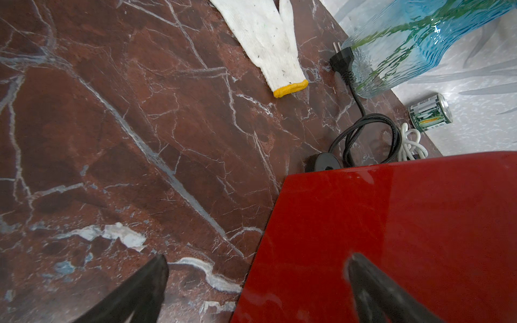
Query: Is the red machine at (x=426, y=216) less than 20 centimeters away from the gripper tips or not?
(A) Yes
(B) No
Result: (A)
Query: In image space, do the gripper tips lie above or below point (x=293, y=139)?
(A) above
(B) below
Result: (B)
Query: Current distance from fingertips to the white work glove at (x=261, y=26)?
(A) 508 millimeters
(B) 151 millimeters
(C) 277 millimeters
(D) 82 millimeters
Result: (C)
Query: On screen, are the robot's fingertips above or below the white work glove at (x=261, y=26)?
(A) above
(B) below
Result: (B)
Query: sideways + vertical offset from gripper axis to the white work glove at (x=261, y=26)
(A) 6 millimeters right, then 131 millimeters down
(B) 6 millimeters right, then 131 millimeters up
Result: (B)
